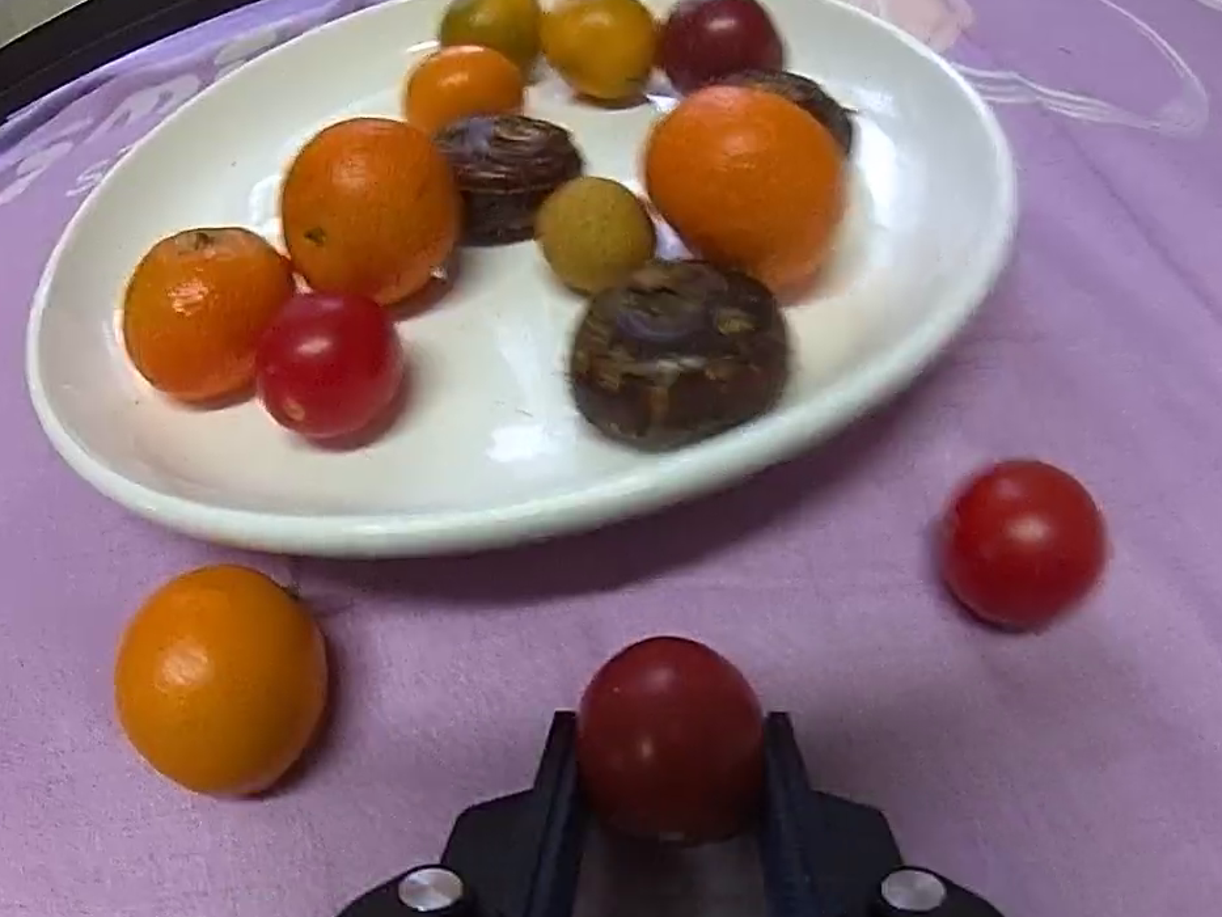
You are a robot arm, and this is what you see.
I'd like to know the width of the dark red tomato. Report lengths in inches.

1.0 in

I'd like to know the distance between the plate at x=468, y=414 and the dark red tomato at x=668, y=735.
A: 1.6 in
B: 3.4 in

B: 3.4 in

